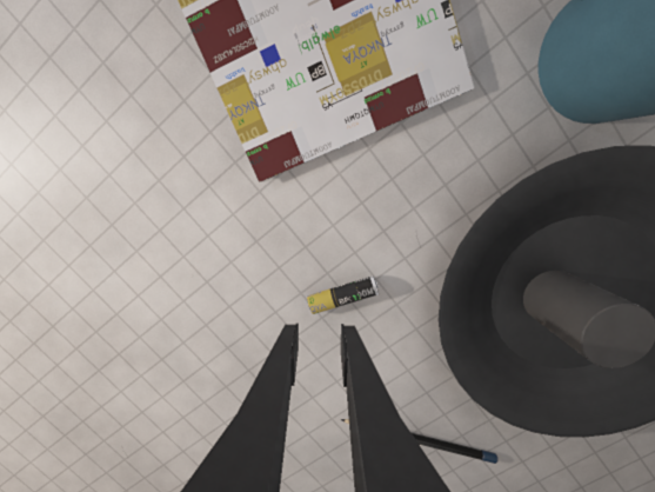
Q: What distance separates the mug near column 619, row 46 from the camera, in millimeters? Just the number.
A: 156
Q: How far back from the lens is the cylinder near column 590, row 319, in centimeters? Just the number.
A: 18.4
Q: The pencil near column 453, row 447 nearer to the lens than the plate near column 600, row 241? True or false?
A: False
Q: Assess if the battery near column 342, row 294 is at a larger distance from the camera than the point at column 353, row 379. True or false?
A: True
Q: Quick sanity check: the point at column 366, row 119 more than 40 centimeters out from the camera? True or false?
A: False
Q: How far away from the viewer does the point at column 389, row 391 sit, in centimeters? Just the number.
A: 26.8
